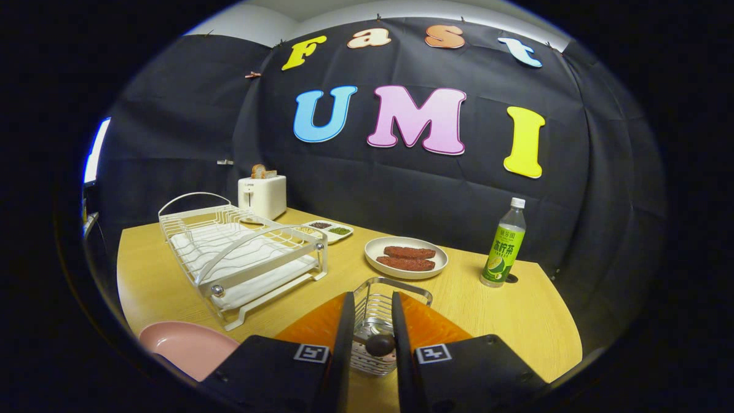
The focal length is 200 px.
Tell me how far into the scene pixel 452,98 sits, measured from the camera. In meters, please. Roughly 0.567 m from the viewpoint.
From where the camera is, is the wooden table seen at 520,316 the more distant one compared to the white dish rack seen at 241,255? No.
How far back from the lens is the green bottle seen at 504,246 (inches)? Roughly 12.4 in from the viewpoint.
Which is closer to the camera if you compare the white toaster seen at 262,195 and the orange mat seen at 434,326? The orange mat, I think.
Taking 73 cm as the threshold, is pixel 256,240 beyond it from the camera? No.
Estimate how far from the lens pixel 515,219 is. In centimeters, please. 31.1 cm.
